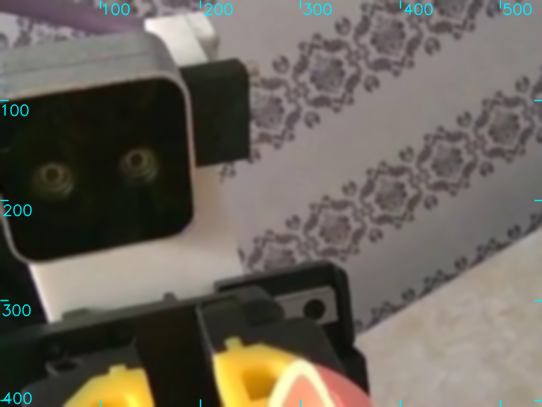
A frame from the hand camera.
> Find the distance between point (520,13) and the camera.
Looks like 72.3 cm.
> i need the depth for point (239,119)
Depth: 19.0 cm.
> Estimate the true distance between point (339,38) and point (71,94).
Roughly 55.6 cm in a straight line.
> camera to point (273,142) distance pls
Close to 71.9 cm.
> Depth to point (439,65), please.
About 72.5 cm.
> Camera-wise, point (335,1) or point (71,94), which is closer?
Point (71,94) is nearer.
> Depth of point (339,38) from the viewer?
69.7 cm from the camera.
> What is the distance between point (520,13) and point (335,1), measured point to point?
I'd say 16.7 cm.
